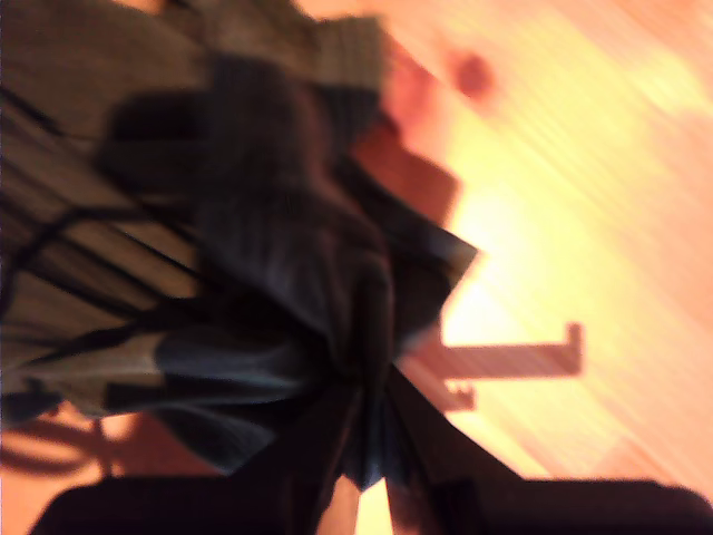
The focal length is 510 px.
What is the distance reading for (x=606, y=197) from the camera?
0.183 m

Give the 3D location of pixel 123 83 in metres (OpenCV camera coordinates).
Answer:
(-0.076, -0.059, 0.162)

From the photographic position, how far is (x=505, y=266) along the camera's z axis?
0.592 feet

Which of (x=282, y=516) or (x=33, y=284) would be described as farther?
(x=33, y=284)

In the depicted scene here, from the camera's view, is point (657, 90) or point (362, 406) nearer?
point (362, 406)

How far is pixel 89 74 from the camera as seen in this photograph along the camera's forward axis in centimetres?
16.1

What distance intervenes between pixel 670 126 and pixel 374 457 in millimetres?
159

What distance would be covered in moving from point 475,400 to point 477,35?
5.04 inches

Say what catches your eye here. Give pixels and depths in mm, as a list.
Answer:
- underwear [255, 256]: 155 mm

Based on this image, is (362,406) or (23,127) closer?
(362,406)

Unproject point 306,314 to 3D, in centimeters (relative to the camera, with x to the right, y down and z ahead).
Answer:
(-1.6, 1.4, 14.4)

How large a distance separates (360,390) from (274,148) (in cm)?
8.3

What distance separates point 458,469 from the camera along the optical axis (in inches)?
3.14

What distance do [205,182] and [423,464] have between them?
0.115 m

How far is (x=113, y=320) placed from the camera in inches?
6.50

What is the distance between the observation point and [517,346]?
0.181 metres

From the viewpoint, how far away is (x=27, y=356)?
0.540ft

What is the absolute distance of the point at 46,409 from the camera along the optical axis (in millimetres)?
169
